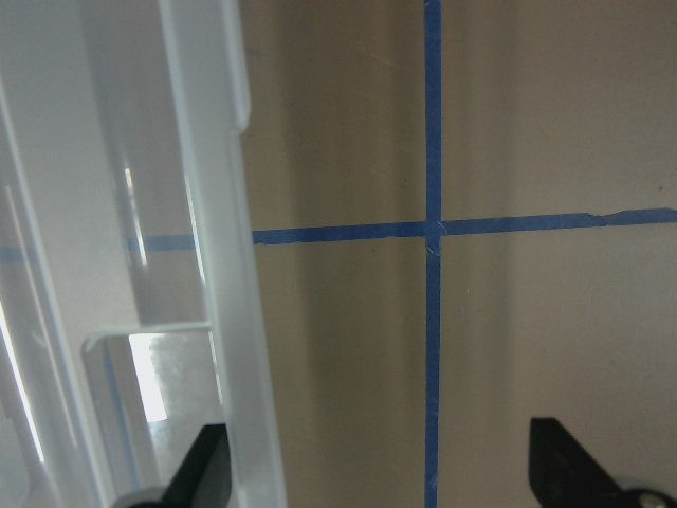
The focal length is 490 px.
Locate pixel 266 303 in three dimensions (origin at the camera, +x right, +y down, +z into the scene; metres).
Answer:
(-0.051, 0.034, 0.338)

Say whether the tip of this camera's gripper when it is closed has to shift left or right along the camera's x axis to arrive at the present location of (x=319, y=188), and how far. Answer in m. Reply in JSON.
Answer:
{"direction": "left", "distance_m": 0.025}

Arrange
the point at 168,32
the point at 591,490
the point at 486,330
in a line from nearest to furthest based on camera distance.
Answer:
the point at 591,490
the point at 168,32
the point at 486,330

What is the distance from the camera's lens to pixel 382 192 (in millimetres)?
318

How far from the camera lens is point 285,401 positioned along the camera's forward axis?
0.36 meters

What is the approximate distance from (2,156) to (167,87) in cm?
11.4

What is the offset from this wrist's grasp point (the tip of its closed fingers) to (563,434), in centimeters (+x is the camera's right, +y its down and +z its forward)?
(4.8, -0.9, -2.9)

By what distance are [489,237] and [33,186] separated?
11.67 inches

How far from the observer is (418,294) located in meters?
0.34

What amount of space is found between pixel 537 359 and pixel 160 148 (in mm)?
295

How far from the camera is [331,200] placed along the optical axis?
1.046 ft

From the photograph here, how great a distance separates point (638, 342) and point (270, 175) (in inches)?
11.21

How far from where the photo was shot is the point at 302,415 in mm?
364

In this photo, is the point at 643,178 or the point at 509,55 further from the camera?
the point at 643,178

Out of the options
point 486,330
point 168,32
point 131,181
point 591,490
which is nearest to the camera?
point 591,490

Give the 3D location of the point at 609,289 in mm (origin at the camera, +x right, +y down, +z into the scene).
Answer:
(186, 24, 339)

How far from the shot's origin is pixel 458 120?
0.31 meters

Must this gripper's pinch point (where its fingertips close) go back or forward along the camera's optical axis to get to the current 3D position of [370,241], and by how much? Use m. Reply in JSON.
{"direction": "forward", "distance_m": 0.167}

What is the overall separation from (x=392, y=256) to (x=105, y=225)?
189 millimetres

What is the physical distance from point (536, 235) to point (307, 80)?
7.06 inches

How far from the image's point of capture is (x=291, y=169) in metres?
0.31

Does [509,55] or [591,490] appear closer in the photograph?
[591,490]

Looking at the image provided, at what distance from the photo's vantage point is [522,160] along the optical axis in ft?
1.03

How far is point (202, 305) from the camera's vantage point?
337 millimetres

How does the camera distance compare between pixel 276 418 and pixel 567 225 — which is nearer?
pixel 567 225

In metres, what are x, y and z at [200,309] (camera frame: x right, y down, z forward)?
(-0.096, 0.038, 0.338)

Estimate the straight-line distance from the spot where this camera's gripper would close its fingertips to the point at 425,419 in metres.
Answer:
0.22
